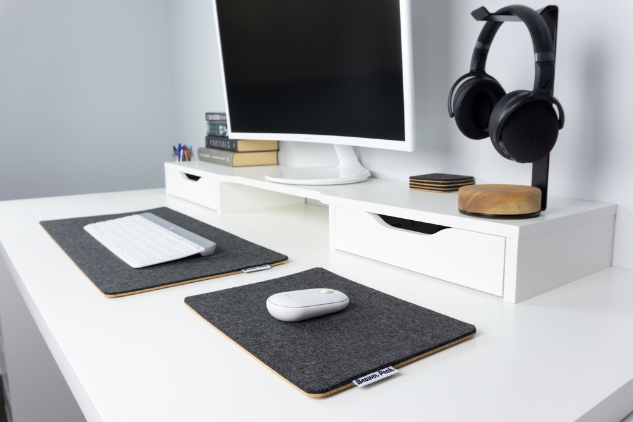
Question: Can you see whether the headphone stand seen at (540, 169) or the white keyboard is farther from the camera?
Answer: Farther: the white keyboard

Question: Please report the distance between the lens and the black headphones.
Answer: Approximately 95.3 centimeters.

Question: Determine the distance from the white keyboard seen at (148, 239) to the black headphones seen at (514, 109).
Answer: Around 60.5 centimeters, point to point.

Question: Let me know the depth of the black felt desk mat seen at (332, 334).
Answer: I'd say 85.0 centimeters.

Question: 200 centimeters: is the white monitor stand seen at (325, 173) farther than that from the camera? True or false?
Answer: false

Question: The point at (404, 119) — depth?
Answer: The depth is 119.7 centimeters.

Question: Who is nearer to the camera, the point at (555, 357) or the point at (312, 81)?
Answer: Closer: the point at (555, 357)

